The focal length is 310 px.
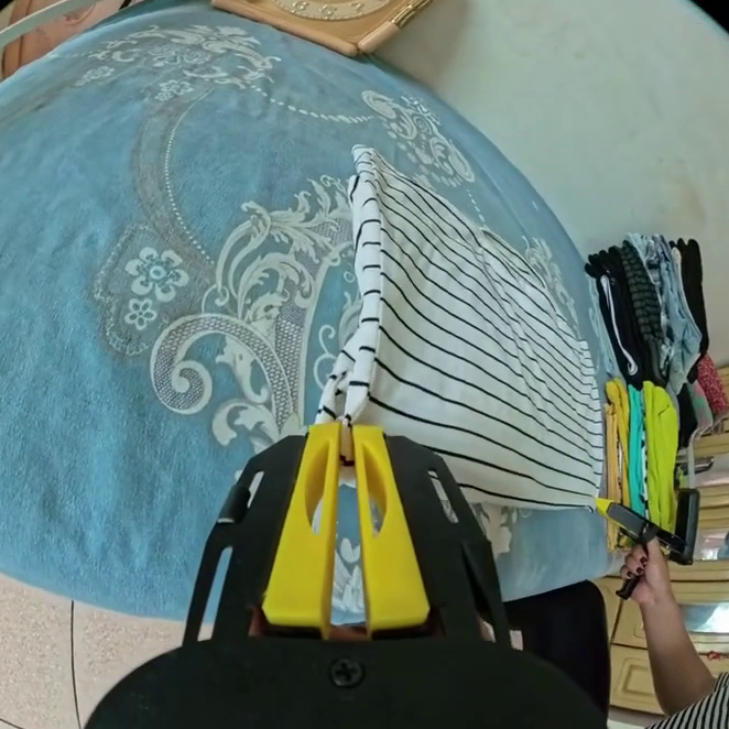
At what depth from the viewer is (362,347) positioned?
22.0 cm

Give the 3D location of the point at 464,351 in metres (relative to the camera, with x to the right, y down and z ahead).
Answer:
(0.100, -0.015, 0.308)

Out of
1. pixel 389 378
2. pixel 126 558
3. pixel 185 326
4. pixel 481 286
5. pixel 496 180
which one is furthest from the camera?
pixel 496 180

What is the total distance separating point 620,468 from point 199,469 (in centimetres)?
83.2

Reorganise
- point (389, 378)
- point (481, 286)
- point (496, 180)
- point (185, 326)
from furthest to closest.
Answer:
point (496, 180) > point (481, 286) > point (389, 378) > point (185, 326)

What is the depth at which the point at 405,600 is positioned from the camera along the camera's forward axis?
54mm

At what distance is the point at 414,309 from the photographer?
0.923ft

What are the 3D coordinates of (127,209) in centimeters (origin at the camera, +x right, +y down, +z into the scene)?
(-16.5, -12.4, 17.4)

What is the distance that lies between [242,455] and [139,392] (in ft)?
0.235

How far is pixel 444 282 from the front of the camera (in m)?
0.324

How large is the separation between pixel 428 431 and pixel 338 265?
0.522ft

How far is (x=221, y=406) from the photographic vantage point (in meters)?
0.172

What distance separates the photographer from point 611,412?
633 millimetres

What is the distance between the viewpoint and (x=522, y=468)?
308 millimetres

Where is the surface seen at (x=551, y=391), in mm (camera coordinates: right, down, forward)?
(284, 28, 427)

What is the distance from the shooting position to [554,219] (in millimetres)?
844

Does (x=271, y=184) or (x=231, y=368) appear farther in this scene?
(x=271, y=184)

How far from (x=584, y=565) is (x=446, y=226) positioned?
2.015 ft

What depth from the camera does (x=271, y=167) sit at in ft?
0.866

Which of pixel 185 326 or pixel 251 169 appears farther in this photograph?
pixel 251 169

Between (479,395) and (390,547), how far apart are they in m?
0.257

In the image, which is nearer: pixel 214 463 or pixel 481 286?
pixel 214 463

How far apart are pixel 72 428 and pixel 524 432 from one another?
406 millimetres
